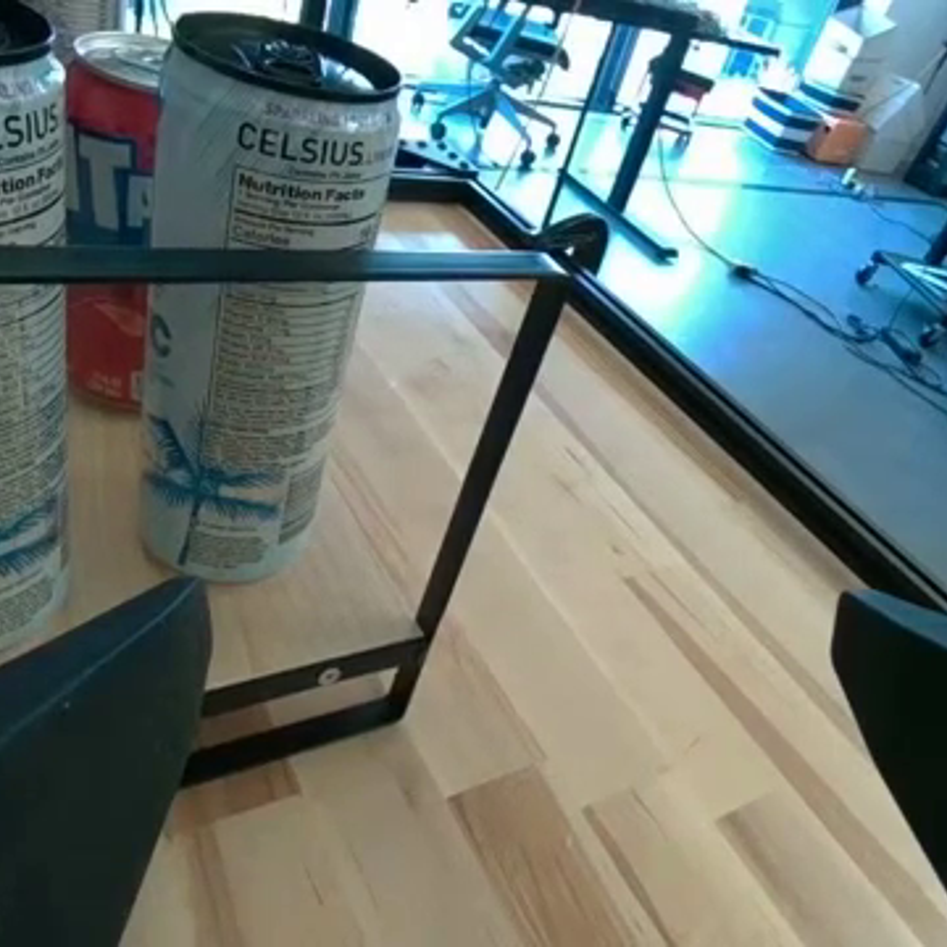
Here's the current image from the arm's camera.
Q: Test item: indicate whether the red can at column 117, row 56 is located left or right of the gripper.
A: Left.
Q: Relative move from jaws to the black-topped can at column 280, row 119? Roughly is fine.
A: Left 0.05 metres, then up 0.06 metres, then forward 0.10 metres.
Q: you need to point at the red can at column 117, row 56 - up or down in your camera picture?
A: Up.
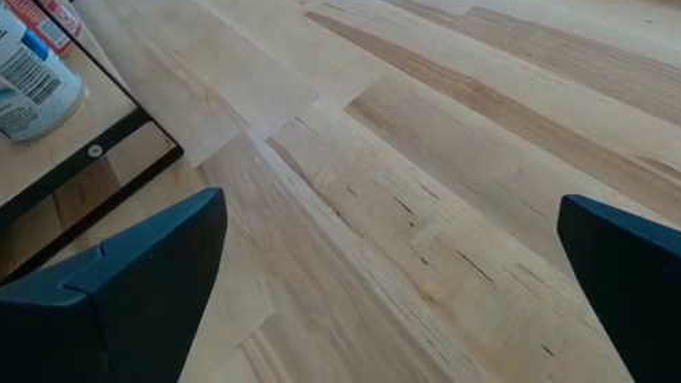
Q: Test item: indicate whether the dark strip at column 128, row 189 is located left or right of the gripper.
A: Left.
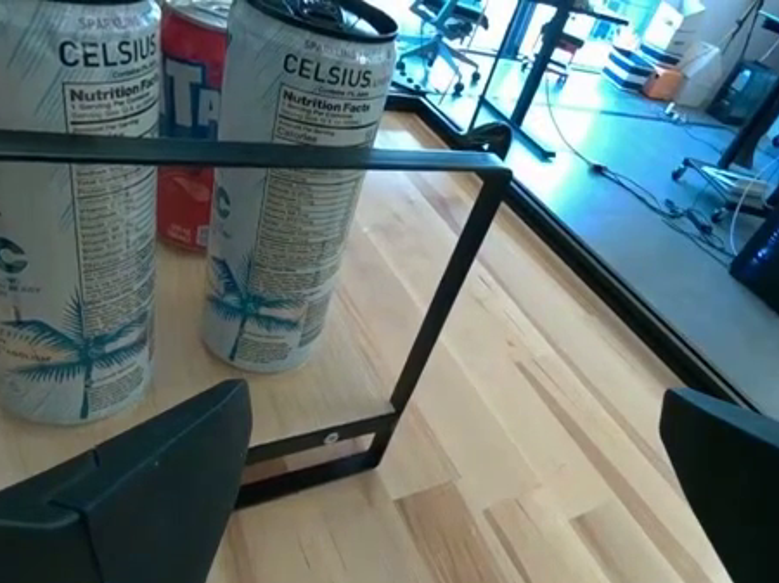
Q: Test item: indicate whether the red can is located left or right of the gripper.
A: Left.
